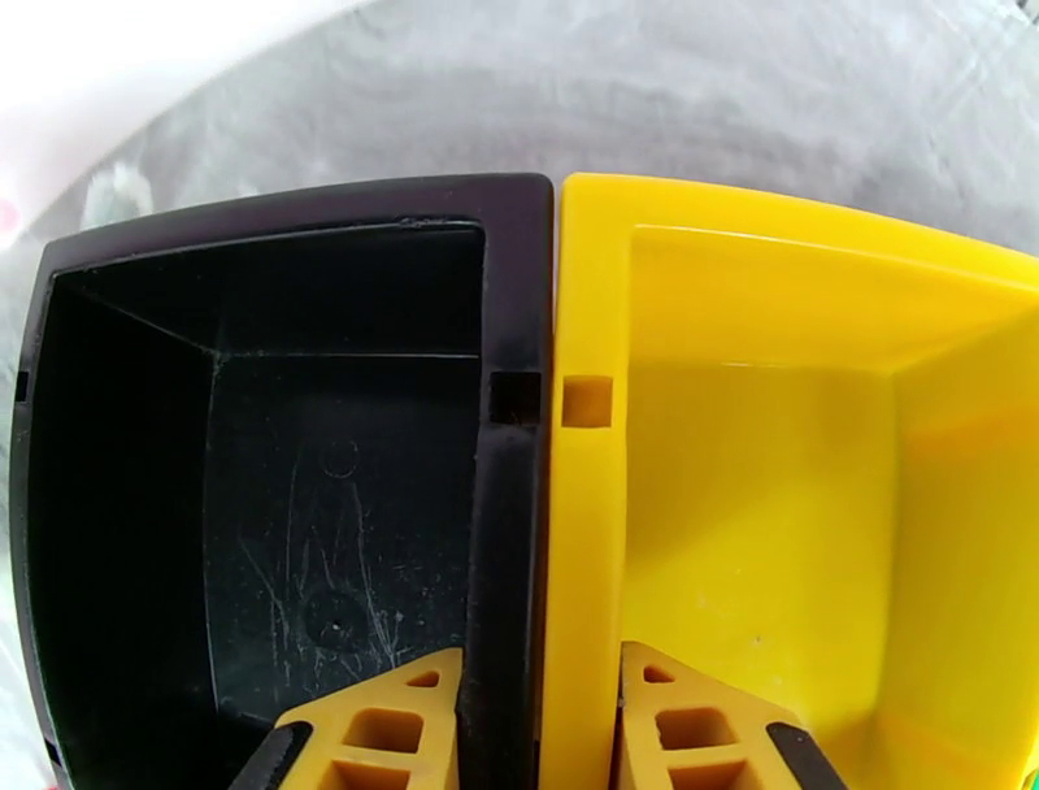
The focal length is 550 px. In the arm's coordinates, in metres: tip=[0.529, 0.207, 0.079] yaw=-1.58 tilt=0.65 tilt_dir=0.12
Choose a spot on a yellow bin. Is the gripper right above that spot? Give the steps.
Yellow bin: at (766, 494)
Spot straight below the gripper: (545, 671)
Offset right in the picture: about 0.057 m
Offset up in the picture: about 0.031 m
Picture right, in the arm's axes = (cos(yaw), sin(yaw)) = (cos(-1.58), sin(-1.58)) = (-0.009, -1.000)
Picture up, in the arm's axes = (-sin(yaw), cos(yaw)) = (1.000, -0.009)
Move = offset right * picture right + offset up * picture up = 0.057 * (-0.009, -1.000) + 0.031 * (1.000, -0.009) = (0.030, -0.057) m
New position = tip + move = (0.529, 0.207) + (0.030, -0.057) = (0.559, 0.150) m
Distance to move = sqrt(0.030^2 + (-0.057)^2) = 0.064 m
Lined up (within 0.02 m)? 0.064 >= 0.02, so no
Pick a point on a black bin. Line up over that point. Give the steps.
Black bin: at (260, 456)
Spot straight below the gripper: (545, 671)
Offset right in the picture: about -0.094 m
Offset up in the picture: about 0.042 m
Picture right, in the arm's axes = (cos(yaw), sin(yaw)) = (cos(-1.58), sin(-1.58)) = (-0.009, -1.000)
Picture up, in the arm's axes = (-sin(yaw), cos(yaw)) = (1.000, -0.009)
Move = offset right * picture right + offset up * picture up = -0.094 * (-0.009, -1.000) + 0.042 * (1.000, -0.009) = (0.043, 0.094) m
New position = tip + move = (0.529, 0.207) + (0.043, 0.094) = (0.572, 0.301) m
Distance to move = sqrt(0.043^2 + 0.094^2) = 0.103 m
Lined up already (within 0.02 m)? 0.103 >= 0.02, so no
